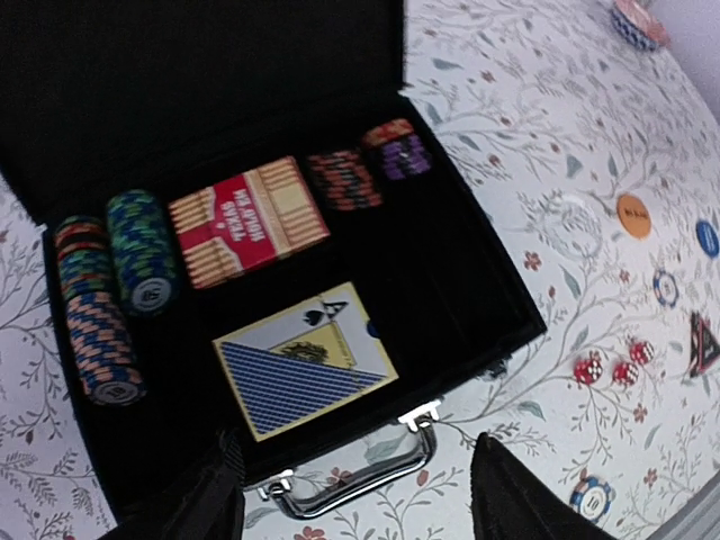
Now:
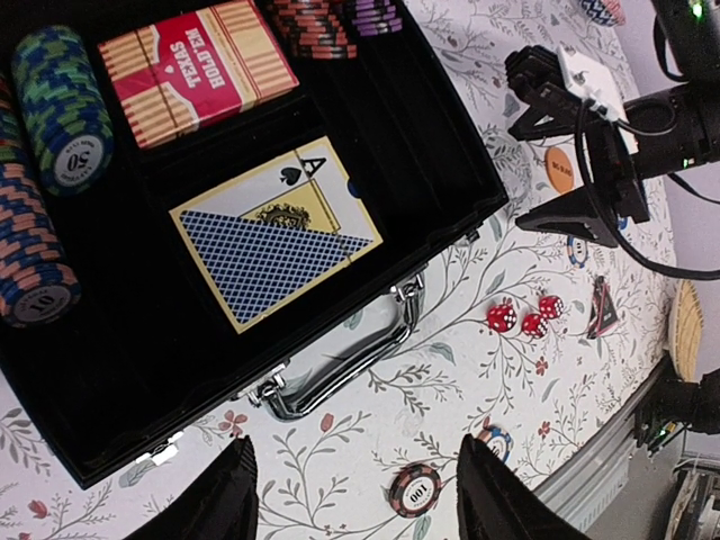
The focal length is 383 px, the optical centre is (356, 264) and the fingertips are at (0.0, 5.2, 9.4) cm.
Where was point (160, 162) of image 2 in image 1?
[213, 299]
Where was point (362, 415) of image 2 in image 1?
[455, 471]
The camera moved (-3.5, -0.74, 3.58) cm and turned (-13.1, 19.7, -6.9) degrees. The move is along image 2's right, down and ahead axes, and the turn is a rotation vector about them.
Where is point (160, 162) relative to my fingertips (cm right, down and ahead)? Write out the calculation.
Same point in image 1: (213, 299)
Lens distortion: too large to triangulate
Estimated depth ~ 15.9 cm
Right of the camera ~ -9.2 cm
Down from the camera ~ -4.8 cm
From the fingertips = (right, down, depth) - fingertips = (-9.2, -4.8, 15.9) - (0.0, 5.2, 9.4) = (-9.2, -10.0, 6.5) cm
Would the fingertips close on that exact spot? no
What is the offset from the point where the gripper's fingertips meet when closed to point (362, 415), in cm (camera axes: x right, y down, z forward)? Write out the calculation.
Same point in image 1: (455, 471)
Lens distortion: too large to triangulate
Estimated depth ~ 21.9 cm
Right of the camera ~ 0.4 cm
Down from the camera ~ 9.1 cm
From the fingertips = (right, down, depth) - fingertips = (0.4, 9.1, 21.9) - (0.0, 5.2, 9.4) = (0.4, 3.9, 12.5) cm
Would the fingertips close on that exact spot? no
